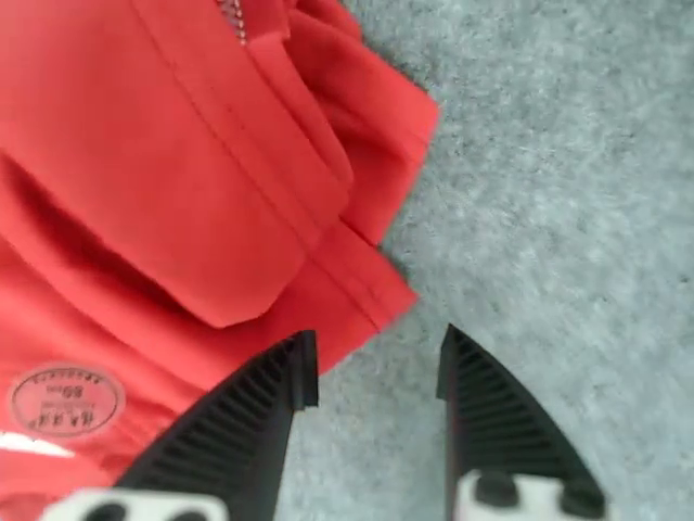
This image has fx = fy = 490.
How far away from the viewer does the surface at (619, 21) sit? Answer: The depth is 14.9cm.
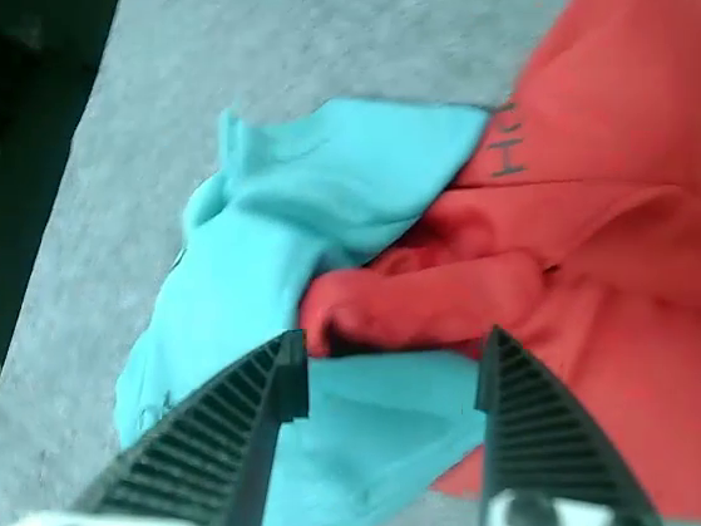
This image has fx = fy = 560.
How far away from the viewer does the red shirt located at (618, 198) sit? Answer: The depth is 22.7cm.
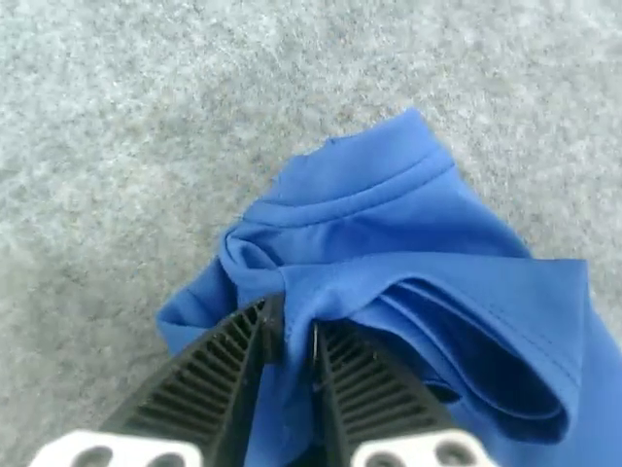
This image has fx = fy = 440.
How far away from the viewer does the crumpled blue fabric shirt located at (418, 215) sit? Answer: The depth is 14.1cm.
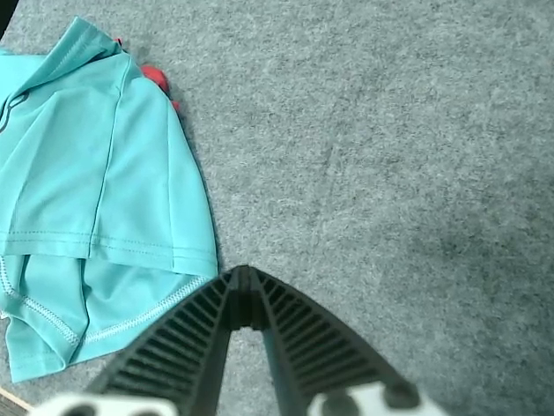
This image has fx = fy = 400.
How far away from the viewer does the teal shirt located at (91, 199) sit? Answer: The depth is 28.9cm.
